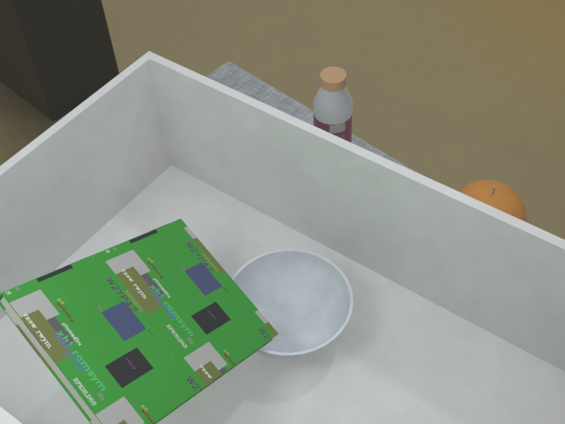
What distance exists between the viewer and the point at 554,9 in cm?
232.2

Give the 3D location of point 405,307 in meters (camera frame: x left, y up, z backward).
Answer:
(-0.131, -0.102, -0.844)

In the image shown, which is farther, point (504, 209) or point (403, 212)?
point (504, 209)

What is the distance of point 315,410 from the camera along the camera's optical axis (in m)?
0.769

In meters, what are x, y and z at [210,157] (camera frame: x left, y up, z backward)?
(0.084, 0.064, -0.930)

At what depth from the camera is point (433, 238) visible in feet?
2.545

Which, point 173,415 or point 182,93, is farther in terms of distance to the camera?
point 182,93

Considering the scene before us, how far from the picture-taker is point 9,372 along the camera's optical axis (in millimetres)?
810

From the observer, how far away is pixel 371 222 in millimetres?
821

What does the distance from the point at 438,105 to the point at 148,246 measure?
145.4 cm

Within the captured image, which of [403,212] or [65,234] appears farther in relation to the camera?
[65,234]

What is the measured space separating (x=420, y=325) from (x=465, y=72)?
57.28 inches

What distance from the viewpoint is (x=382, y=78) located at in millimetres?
2145

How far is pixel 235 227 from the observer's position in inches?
36.51

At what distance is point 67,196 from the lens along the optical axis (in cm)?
85.9

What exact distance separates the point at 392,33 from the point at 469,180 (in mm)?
602

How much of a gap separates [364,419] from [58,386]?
0.309m
